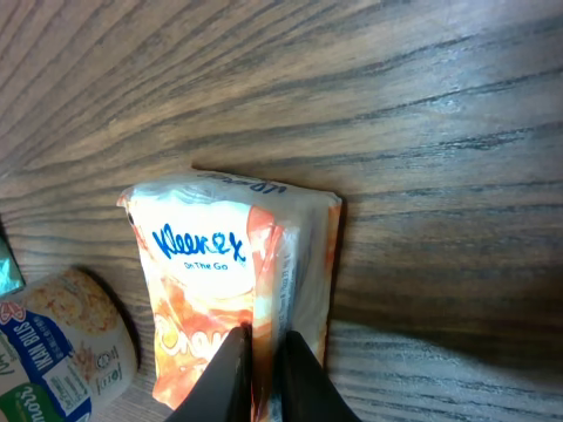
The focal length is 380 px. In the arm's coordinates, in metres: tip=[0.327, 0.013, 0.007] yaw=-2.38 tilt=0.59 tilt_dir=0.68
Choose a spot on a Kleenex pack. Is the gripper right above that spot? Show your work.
Kleenex pack: at (224, 270)
Spot straight below the gripper: (268, 348)
Error right in the image ≈ -0.011 m
Error up in the image ≈ 0.020 m
Image right, in the arm's axes = (cos(yaw), sin(yaw)) = (cos(-2.38), sin(-2.38)) = (-0.724, -0.690)
Image up, in the arm's axes = (-sin(yaw), cos(yaw)) = (0.690, -0.724)
Move = error right × image right + error up × image up = -0.011 × (-0.724, -0.690) + 0.020 × (0.690, -0.724) = (0.022, -0.007) m
Target = tip + move = (0.327, 0.013) + (0.022, -0.007) = (0.349, 0.006) m
Length of the move = √(0.022² + (-0.007)²) = 0.023 m
Lined up (within 0.02 m)? 0.023 ≥ 0.02, so no
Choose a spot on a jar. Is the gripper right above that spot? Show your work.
Jar: at (27, 340)
Spot straight below the gripper: (268, 348)
Error right in the image ≈ -0.097 m
Error up in the image ≈ -0.032 m (measured parallel to the ground, though from here the point appears above the landing spot)
Image right, in the arm's axes = (cos(yaw), sin(yaw)) = (cos(-2.38), sin(-2.38)) = (-0.724, -0.690)
Image up, in the arm's axes = (-sin(yaw), cos(yaw)) = (0.690, -0.724)
Move = error right × image right + error up × image up = -0.097 × (-0.724, -0.690) + (-0.032) × (0.690, -0.724) = (0.048, 0.090) m
Target = tip + move = (0.327, 0.013) + (0.048, 0.090) = (0.375, 0.103) m
Length of the move = √(0.048² + 0.090²) = 0.102 m
Lined up (within 0.02 m)? 0.102 ≥ 0.02, so no
